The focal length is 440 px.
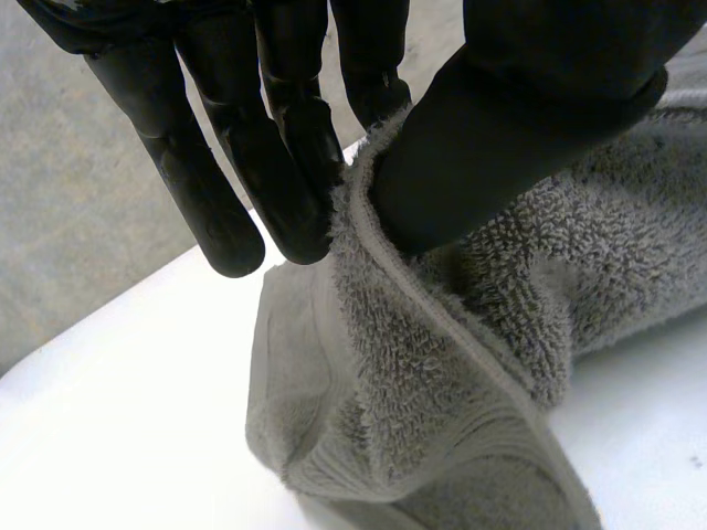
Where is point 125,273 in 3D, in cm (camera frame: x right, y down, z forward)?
(-33.2, 0.7, 62.6)

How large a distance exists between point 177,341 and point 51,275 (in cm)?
29.4

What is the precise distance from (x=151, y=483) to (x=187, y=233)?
0.421 meters

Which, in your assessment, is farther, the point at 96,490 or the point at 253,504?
the point at 96,490

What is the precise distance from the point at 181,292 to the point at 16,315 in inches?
10.29

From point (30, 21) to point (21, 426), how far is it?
451 mm

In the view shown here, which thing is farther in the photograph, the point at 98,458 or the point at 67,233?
the point at 67,233

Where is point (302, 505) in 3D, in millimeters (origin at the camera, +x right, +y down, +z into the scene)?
(-27, 121, 219)

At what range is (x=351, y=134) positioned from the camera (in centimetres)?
69.0

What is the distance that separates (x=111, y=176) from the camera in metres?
0.576

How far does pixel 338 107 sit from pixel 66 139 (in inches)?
14.61

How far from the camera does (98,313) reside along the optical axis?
2.000ft

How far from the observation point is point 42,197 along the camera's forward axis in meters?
0.555

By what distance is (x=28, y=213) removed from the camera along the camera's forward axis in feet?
1.818

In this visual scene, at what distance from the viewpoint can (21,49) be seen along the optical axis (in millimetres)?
498

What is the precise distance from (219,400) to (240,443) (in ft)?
0.186

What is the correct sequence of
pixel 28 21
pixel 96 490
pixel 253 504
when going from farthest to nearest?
pixel 28 21 > pixel 96 490 > pixel 253 504

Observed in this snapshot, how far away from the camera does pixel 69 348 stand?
555 millimetres

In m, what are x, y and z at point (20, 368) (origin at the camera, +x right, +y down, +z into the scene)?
(-0.455, 0.136, 0.585)

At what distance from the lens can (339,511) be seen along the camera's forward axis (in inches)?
8.15

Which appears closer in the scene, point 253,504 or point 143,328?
point 253,504

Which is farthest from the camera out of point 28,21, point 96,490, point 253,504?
point 28,21

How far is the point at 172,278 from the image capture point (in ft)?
1.915
